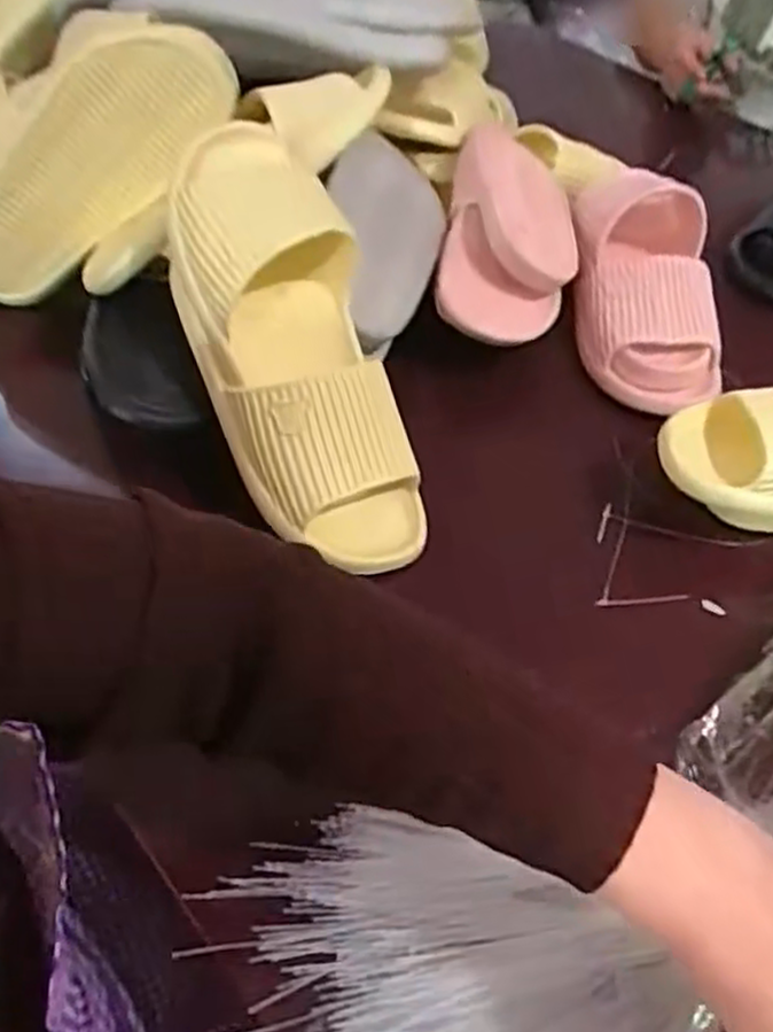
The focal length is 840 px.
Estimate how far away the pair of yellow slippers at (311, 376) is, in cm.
54.1
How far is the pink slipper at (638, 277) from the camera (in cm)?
71.1
